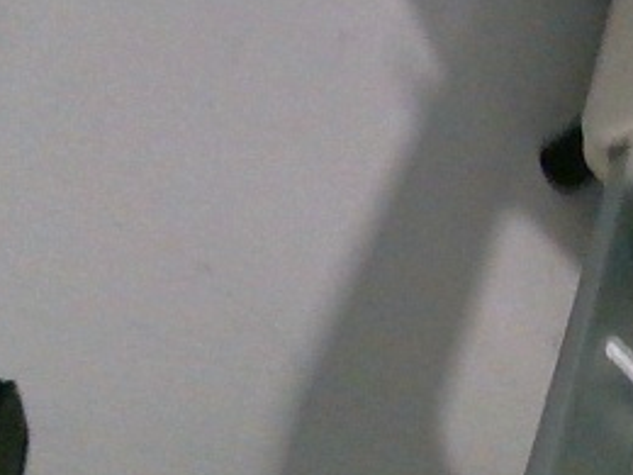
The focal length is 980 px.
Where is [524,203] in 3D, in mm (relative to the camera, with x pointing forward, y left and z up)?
(283, -60, 10)

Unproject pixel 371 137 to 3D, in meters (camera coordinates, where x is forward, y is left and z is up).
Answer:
(0.263, -0.015, 0.027)

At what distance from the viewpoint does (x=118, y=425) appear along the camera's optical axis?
0.19 meters

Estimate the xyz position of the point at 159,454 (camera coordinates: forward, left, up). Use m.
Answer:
(0.195, 0.031, -0.043)

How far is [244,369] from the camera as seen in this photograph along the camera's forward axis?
21.2cm

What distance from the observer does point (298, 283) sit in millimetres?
229

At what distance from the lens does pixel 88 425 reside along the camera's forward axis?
0.19m

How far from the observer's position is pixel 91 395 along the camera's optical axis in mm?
192

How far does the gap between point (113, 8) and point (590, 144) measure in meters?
0.15

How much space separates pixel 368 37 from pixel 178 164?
8.4 cm

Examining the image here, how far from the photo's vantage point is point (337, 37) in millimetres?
272

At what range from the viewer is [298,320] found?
0.23m

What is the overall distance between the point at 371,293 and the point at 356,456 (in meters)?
0.04

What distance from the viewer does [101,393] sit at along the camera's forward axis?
19.3 cm

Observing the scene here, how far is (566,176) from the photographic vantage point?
296mm

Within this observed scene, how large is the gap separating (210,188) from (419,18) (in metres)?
0.11
